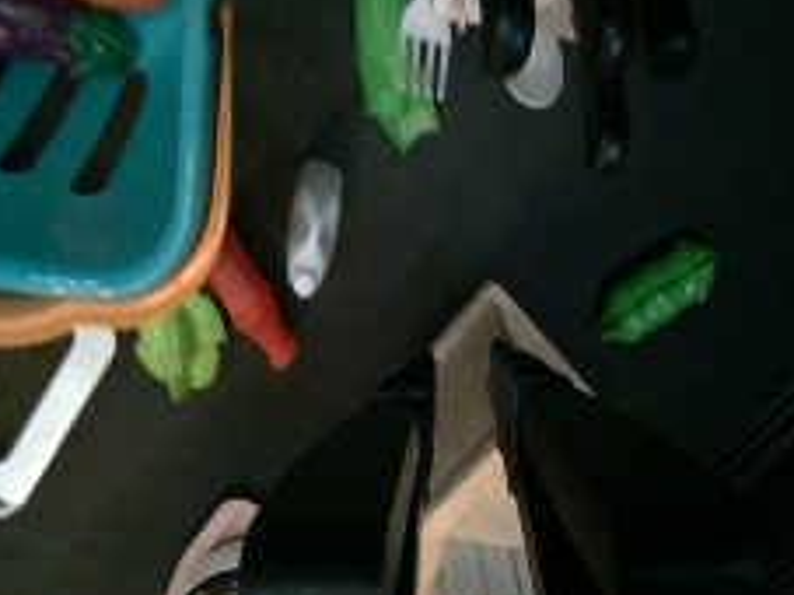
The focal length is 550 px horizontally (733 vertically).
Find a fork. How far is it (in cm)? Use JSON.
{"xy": [417, 71], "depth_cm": 30.2}
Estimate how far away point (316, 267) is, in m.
0.296
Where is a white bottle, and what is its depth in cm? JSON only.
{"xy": [316, 201], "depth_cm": 30.5}
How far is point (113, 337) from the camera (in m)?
0.332
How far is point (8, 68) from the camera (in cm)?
26.9
